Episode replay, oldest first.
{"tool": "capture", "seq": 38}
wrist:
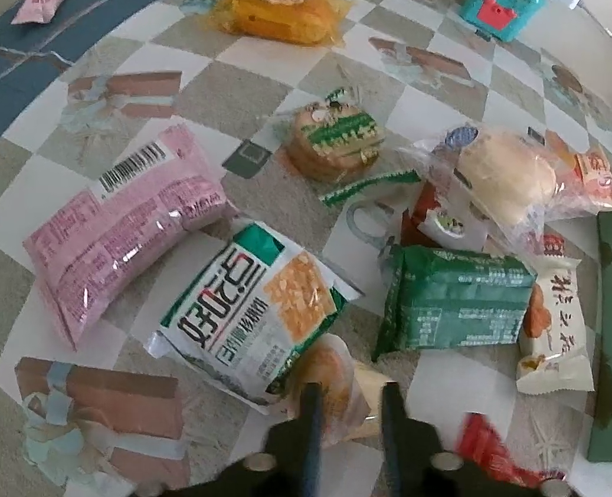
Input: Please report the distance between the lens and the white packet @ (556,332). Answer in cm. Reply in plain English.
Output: The camera is 16.6cm from the white packet @ (556,332).
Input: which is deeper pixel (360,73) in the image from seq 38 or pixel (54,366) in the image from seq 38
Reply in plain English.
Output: Pixel (360,73) in the image from seq 38.
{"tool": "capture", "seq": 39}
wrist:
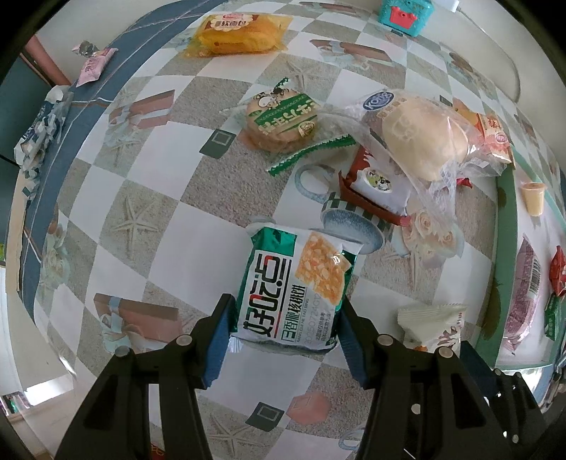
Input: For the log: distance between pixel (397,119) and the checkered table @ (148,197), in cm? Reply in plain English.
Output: Roughly 16.9cm.
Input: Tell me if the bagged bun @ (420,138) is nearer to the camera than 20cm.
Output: Yep
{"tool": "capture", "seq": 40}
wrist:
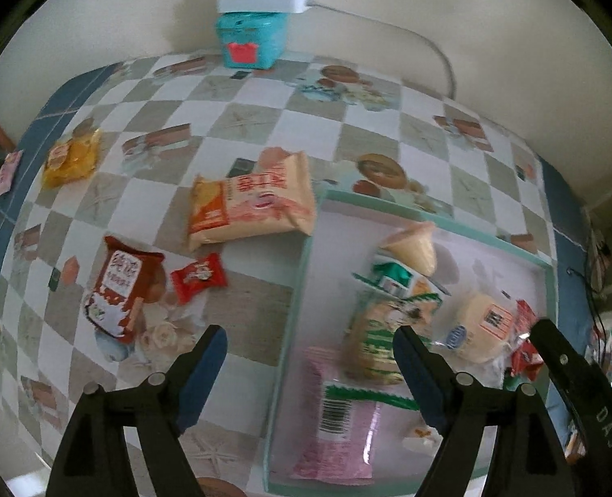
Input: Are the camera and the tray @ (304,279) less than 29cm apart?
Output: Yep
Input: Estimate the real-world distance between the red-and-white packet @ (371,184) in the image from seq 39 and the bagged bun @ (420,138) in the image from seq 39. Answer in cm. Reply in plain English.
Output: They're about 4.3cm apart.
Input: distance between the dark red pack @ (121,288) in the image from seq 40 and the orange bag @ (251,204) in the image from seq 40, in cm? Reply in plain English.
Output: Roughly 12.1cm.
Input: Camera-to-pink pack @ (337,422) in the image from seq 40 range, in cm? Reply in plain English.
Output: Approximately 12.3cm.
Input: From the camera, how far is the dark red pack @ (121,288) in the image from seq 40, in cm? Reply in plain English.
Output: Approximately 15.1cm.
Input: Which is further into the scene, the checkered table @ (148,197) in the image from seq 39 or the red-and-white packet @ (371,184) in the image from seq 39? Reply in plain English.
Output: Looks like the checkered table.
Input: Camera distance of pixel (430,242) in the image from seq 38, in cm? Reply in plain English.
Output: That's 17.8cm.
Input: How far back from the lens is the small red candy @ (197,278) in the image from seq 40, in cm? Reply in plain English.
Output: 16.9cm.
